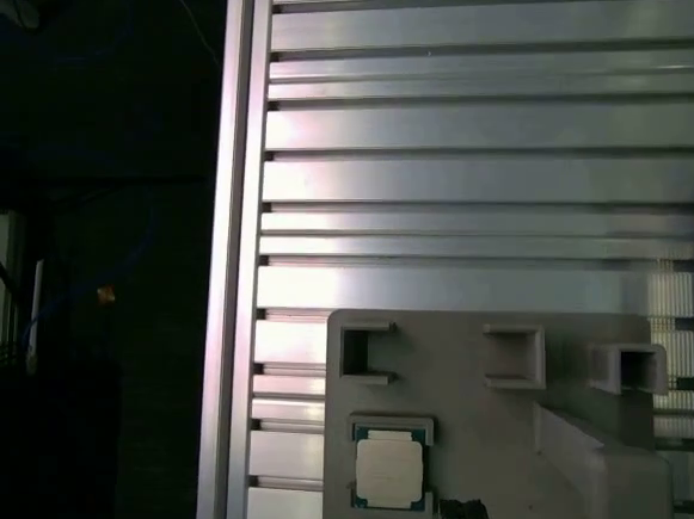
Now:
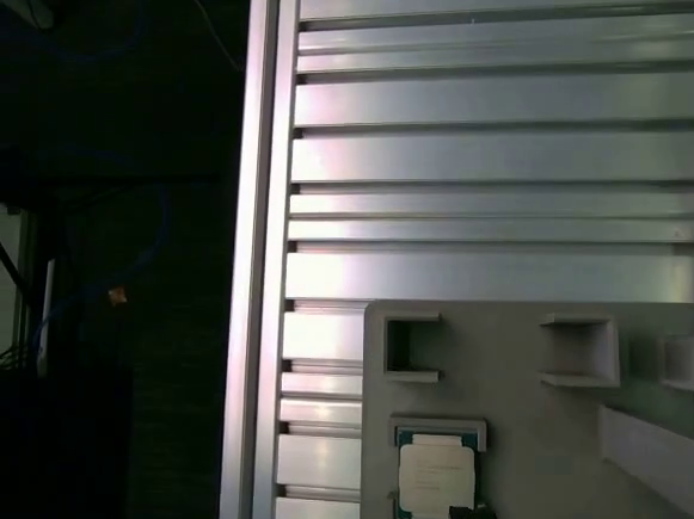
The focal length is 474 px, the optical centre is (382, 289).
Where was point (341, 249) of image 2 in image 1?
[307, 263]
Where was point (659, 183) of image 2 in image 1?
[593, 205]
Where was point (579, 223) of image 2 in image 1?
[521, 241]
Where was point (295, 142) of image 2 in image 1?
[266, 164]
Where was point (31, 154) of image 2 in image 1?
[19, 154]
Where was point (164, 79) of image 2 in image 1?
[151, 81]
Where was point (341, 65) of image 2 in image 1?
[309, 93]
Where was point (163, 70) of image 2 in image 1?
[150, 72]
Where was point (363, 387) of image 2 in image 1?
[326, 388]
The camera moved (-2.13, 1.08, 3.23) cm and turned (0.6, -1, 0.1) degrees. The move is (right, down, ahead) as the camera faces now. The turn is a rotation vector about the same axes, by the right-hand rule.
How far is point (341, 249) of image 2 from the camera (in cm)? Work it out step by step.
In image 1: (307, 263)
Lens distortion: small
Without the rotation = (307, 263) rotated by (-0.6, 1, -0.1) degrees = (315, 268)
Shift in x = 315 − 341 = -26 px
Pixels from centre = 315 − 382 = -67 px
Depth = (focal length × move right − pixels from centre × move ahead) / shift = (474 × (-2.13) − (-67) × 3.23) / (-26) = (-1009.62 − (-216.41)) / (-26) = -793.21 / (-26) = 30.5 cm
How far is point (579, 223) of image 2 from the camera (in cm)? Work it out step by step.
In image 1: (521, 241)
Lens distortion: small
Without the rotation = (521, 241) rotated by (-0.6, 1, -0.1) degrees = (530, 246)
Shift in x = 530 − 579 = -49 px
Pixels from centre = 530 − 382 = 148 px
Depth = (focal length × move right − pixels from centre × move ahead) / shift = (474 × (-2.13) − 148 × 3.23) / (-49) = (-1009.62 − 478.04) / (-49) = -1487.66 / (-49) = 30.4 cm
